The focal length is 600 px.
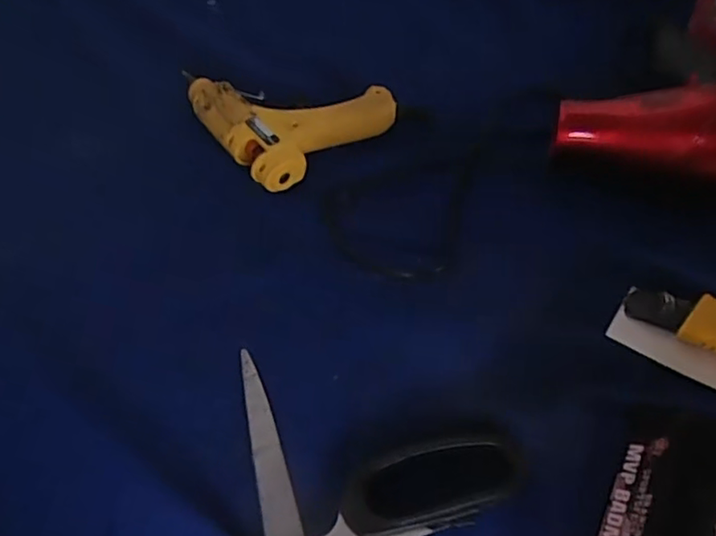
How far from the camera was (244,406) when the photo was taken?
0.994ft

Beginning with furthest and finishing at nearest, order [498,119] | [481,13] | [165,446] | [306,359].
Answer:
[481,13] → [498,119] → [306,359] → [165,446]

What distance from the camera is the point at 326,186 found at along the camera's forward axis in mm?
376

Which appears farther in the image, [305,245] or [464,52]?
[464,52]

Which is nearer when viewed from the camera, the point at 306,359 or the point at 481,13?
the point at 306,359

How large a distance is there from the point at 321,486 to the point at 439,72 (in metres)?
0.313

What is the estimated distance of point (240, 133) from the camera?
1.218 feet

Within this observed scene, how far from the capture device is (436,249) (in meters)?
0.365

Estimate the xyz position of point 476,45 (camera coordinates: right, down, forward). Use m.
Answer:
(0.090, -0.170, 0.460)

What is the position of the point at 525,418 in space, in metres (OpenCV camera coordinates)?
(0.083, 0.075, 0.301)

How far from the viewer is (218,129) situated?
0.381 meters

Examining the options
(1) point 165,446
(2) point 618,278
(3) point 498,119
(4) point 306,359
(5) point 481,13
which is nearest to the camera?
(1) point 165,446

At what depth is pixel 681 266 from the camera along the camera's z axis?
1.151 feet

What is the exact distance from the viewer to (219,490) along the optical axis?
0.276 metres

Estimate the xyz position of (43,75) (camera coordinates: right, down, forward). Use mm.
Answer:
(-236, -145, 454)

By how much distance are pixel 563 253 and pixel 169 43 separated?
335mm

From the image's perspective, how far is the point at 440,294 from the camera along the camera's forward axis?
0.348 metres

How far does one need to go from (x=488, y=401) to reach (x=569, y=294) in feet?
0.279

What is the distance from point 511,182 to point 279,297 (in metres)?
0.169

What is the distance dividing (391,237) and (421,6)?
0.231m

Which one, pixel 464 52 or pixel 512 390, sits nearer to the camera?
pixel 512 390

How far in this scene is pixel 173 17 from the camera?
18.91 inches

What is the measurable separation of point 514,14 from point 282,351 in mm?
343
